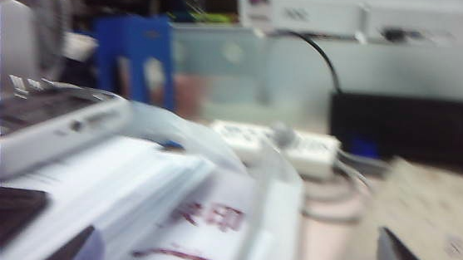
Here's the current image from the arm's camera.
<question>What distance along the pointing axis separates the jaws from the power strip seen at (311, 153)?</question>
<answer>13 inches.</answer>
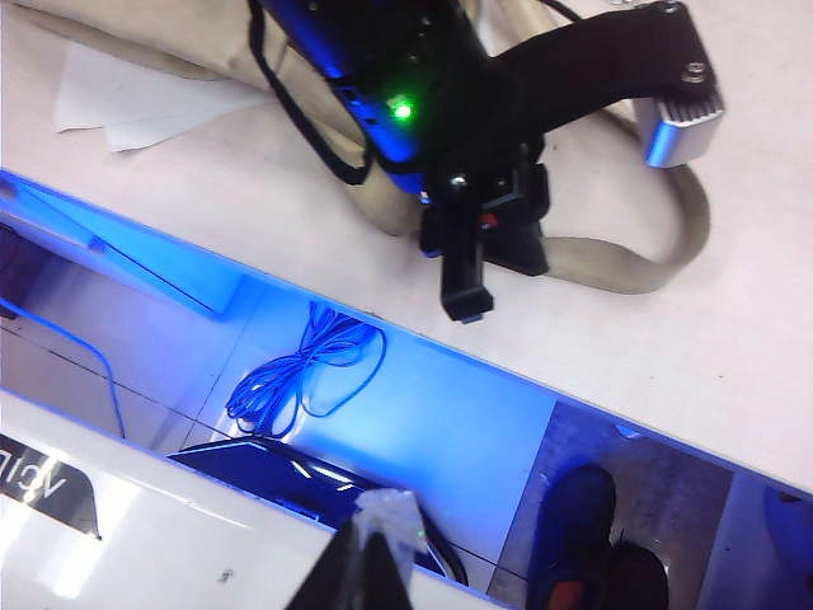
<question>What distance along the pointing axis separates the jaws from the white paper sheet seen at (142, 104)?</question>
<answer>13 inches.</answer>
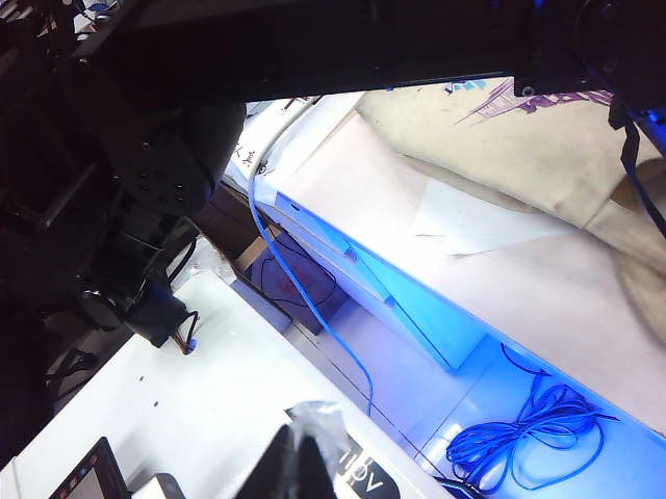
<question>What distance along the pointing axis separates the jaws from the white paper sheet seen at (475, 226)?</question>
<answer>13 inches.</answer>
